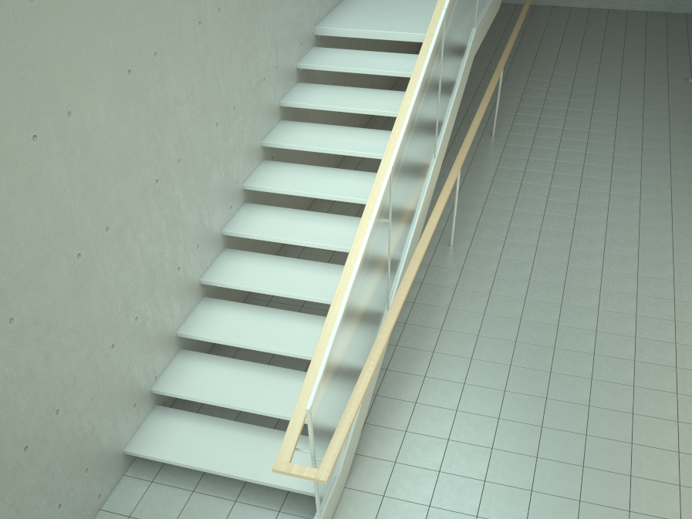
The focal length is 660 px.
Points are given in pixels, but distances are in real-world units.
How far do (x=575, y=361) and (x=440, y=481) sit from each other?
1.76 metres

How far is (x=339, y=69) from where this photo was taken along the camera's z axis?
22.5ft

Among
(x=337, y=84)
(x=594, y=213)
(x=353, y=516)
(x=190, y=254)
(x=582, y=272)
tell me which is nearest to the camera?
(x=353, y=516)

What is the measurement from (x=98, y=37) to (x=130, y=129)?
0.51 m

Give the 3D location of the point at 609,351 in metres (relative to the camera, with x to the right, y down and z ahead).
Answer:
(2.20, 0.74, 5.50)

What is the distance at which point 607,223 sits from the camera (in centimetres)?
727

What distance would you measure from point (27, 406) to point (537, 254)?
495cm

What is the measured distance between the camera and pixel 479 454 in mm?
4545

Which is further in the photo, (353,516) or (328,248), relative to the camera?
(328,248)

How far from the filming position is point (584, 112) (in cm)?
971

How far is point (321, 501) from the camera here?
3841mm

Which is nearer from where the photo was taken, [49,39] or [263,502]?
[49,39]

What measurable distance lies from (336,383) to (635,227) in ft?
15.2

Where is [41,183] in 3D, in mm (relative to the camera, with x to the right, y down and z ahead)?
(-1573, -365, 3681)

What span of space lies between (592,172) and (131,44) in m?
5.63

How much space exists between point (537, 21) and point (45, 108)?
433 inches

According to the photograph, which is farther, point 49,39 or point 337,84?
point 337,84

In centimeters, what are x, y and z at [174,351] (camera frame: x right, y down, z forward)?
(-132, 68, 509)

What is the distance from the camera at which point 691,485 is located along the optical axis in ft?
13.9

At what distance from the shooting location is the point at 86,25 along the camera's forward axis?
4017 mm

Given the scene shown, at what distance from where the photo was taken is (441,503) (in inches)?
164

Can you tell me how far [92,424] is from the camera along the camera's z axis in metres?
4.13

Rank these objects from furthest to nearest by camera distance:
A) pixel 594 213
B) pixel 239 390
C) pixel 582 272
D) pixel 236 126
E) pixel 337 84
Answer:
1. pixel 337 84
2. pixel 594 213
3. pixel 582 272
4. pixel 236 126
5. pixel 239 390
